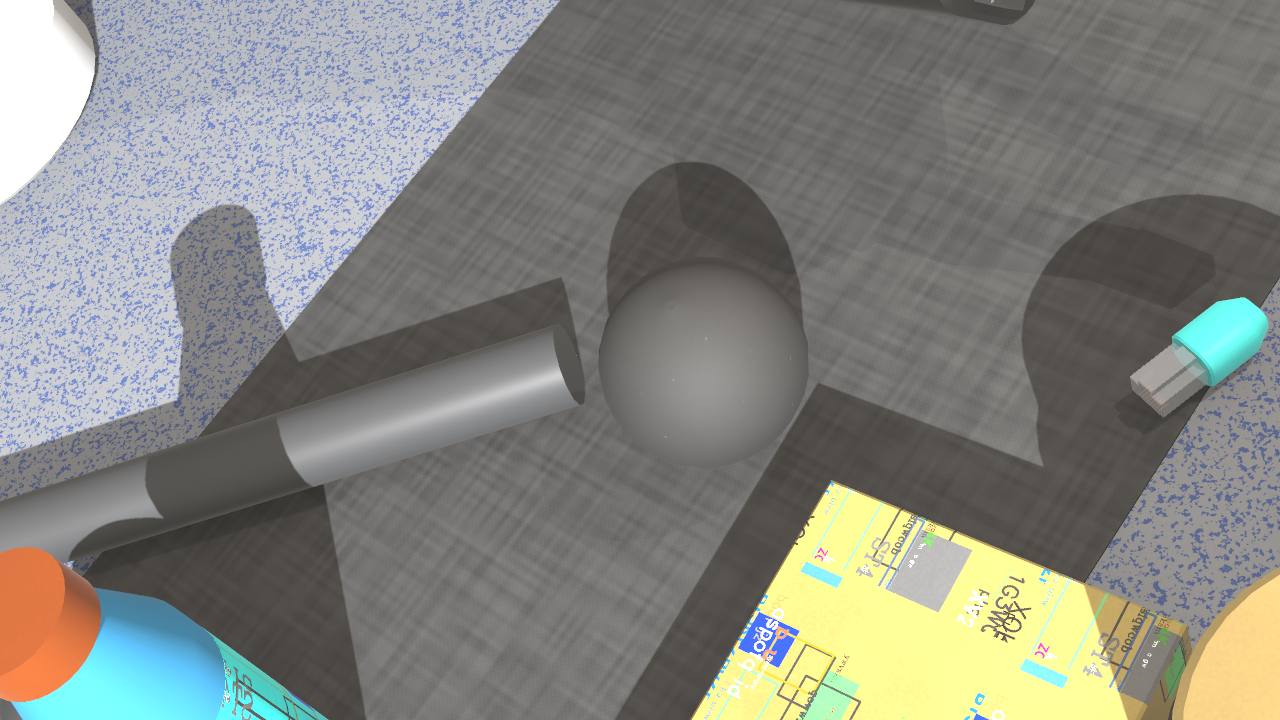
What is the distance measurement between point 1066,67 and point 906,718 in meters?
0.220

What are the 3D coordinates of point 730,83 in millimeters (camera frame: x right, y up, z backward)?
(29, 89, -548)

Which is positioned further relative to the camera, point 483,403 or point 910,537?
point 483,403

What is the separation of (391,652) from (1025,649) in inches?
7.30

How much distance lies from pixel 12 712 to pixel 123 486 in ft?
0.280

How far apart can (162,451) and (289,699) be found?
0.393ft

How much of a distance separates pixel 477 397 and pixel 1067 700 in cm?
19.3

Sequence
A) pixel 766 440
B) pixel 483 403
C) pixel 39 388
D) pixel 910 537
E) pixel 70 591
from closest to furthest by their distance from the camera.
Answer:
pixel 70 591 → pixel 910 537 → pixel 766 440 → pixel 483 403 → pixel 39 388

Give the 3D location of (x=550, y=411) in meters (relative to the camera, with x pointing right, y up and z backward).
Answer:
(-0.026, -0.015, -0.491)

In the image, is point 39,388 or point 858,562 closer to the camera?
point 858,562

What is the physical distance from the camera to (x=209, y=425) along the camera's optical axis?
546 mm

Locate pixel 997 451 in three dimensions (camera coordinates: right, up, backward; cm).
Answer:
(9.4, -2.4, -44.8)

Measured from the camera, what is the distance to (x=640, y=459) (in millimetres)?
484

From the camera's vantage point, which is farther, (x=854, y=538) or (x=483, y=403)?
(x=483, y=403)

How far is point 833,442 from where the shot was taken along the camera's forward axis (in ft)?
1.528

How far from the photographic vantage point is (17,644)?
351 mm

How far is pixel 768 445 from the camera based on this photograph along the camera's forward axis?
1.498 ft

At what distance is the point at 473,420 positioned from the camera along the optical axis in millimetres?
490

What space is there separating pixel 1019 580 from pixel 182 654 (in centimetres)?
19.0

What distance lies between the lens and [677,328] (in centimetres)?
43.3

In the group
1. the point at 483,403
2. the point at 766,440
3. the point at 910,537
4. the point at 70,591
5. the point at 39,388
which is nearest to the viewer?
the point at 70,591

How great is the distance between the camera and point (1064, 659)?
14.76 inches

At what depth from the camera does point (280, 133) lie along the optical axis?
2.001 ft
